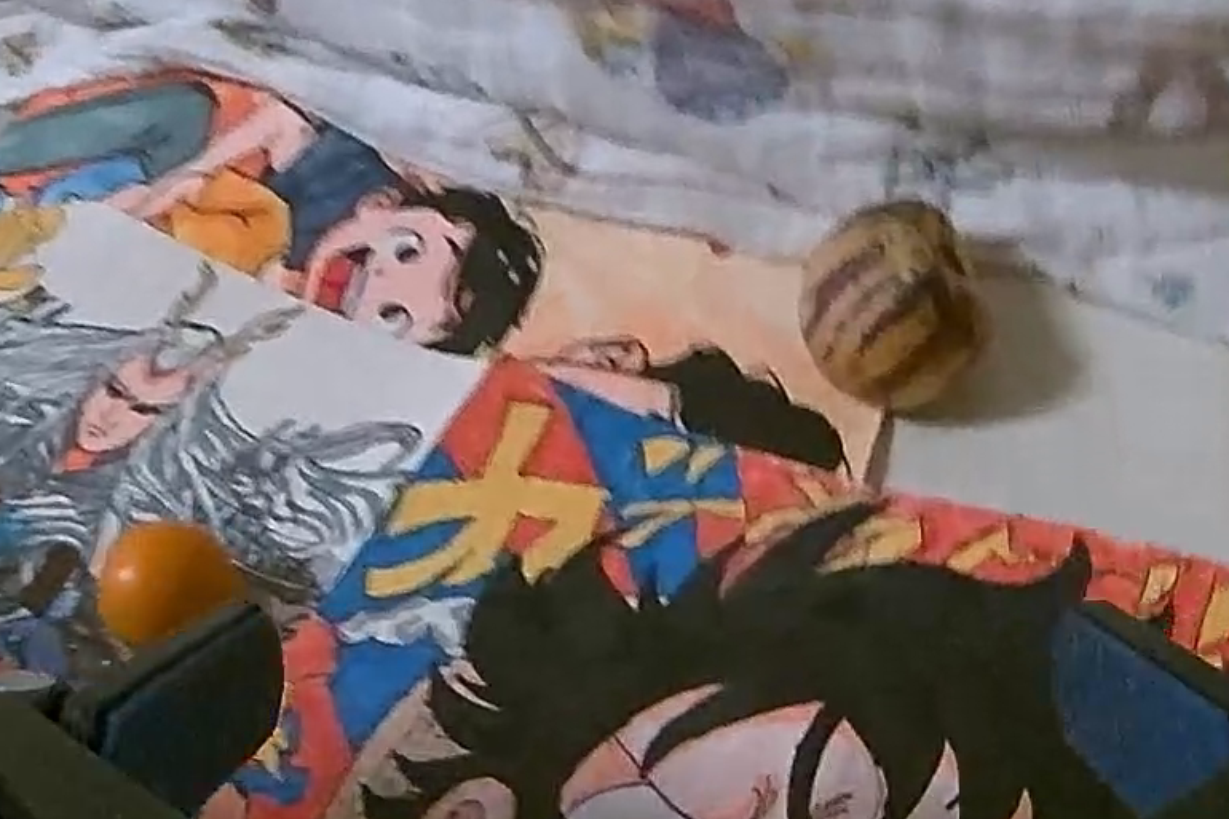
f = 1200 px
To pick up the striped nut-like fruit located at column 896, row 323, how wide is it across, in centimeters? approximately 4.4 cm
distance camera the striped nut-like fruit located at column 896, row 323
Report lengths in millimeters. approximately 281 mm
